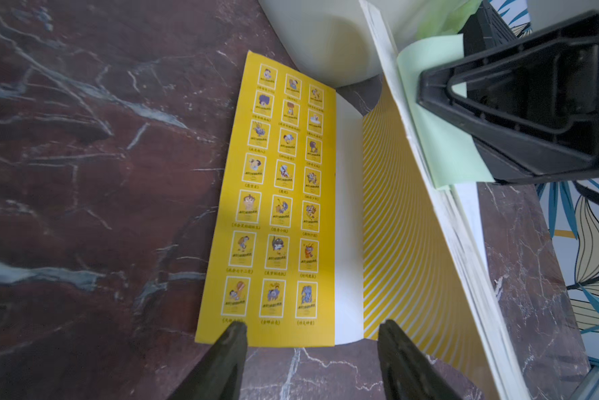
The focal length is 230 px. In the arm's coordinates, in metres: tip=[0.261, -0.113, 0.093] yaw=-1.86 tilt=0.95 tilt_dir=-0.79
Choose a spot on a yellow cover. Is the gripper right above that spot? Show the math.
Yellow cover: at (270, 270)
Going straight down, the gripper lands at: (256, 313)
Error right in the image ≈ 0.007 m
Error up in the image ≈ 0.025 m
Image right, in the arm's axes = (cos(yaw), sin(yaw)) = (cos(-1.86), sin(-1.86)) = (-0.285, -0.958)
Image up, in the arm's axes = (-sin(yaw), cos(yaw)) = (0.958, -0.285)
Move = error right × image right + error up × image up = 0.007 × (-0.285, -0.958) + 0.025 × (0.958, -0.285) = (0.022, -0.014) m
Target = tip + move = (0.261, -0.113) + (0.022, -0.014) = (0.283, -0.127) m
Length of the move = √(0.022² + (-0.014)²) = 0.026 m
Lined up (within 0.02 m)? 0.026 ≥ 0.02, so no
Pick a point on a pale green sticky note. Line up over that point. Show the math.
Pale green sticky note: at (454, 162)
Going straight down, the gripper lands at: (256, 313)
Error right in the image ≈ 0.050 m
Error up in the image ≈ 0.066 m
Image right, in the arm's axes = (cos(yaw), sin(yaw)) = (cos(-1.86), sin(-1.86)) = (-0.285, -0.958)
Image up, in the arm's axes = (-sin(yaw), cos(yaw)) = (0.958, -0.285)
Move = error right × image right + error up × image up = 0.050 × (-0.285, -0.958) + 0.066 × (0.958, -0.285) = (0.049, -0.067) m
Target = tip + move = (0.261, -0.113) + (0.049, -0.067) = (0.310, -0.180) m
Length of the move = √(0.049² + (-0.067)²) = 0.083 m
Already lined up (within 0.02 m)? 0.083 ≥ 0.02, so no
